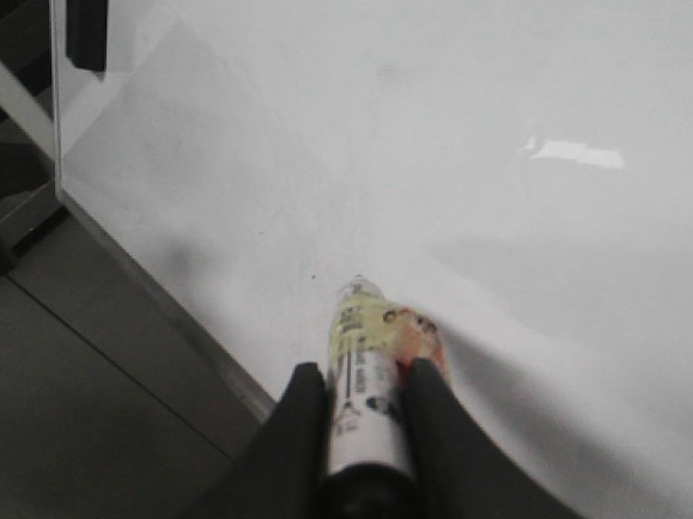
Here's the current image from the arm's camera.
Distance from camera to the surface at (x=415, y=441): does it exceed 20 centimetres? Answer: No.
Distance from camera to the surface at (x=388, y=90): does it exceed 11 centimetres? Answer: Yes.
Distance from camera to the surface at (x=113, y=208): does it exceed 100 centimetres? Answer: No.
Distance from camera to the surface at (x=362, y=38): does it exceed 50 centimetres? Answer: No.
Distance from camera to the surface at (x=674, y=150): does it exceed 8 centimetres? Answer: Yes.
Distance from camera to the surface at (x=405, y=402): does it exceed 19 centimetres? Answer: No.
